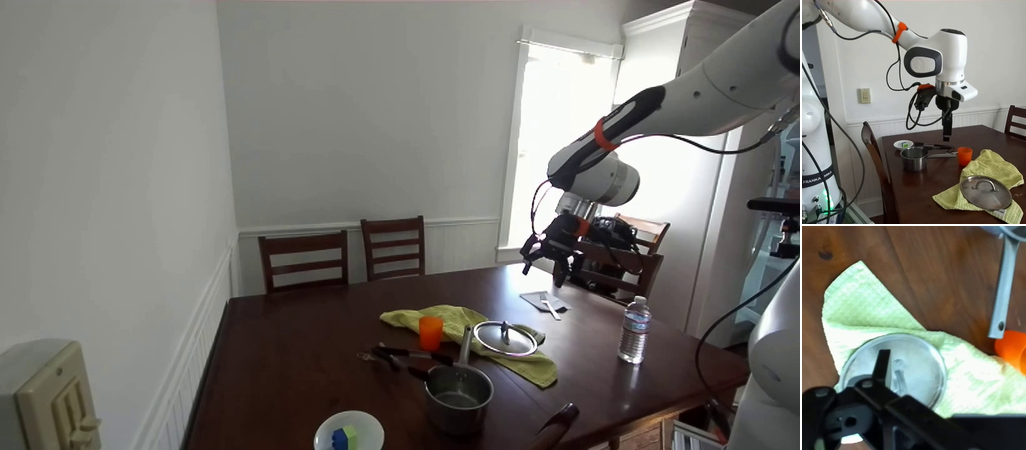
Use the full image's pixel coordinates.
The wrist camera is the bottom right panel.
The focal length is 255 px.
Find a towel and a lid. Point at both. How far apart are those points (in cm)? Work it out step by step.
Towel: pixel (862, 299), depth ≈ 40.1 cm
Lid: pixel (918, 362), depth ≈ 44.6 cm
Difference in the image plane ≈ 13.7 cm
Depth difference = 44.6 − 40.1 = 4.5 cm
Straight-line distance = √(difference in the image plane² + depth difference²) = √(13.7² + 4.5²) = 14.4 cm
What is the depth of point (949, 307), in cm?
46.2
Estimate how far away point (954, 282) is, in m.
0.45
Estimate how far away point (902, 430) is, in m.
0.09
